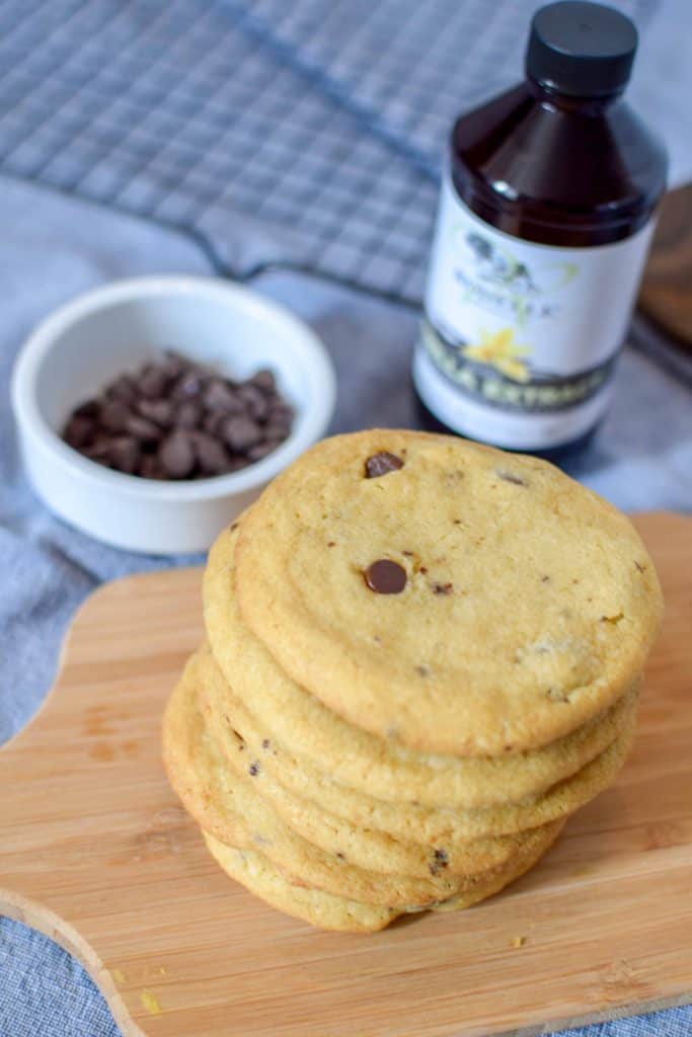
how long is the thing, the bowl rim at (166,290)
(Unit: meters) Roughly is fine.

Roughly 0.09 m at its longest.

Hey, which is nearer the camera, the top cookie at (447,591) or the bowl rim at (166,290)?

The top cookie is closer to the camera.

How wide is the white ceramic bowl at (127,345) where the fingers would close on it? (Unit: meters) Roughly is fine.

It's about 0.09 m across.

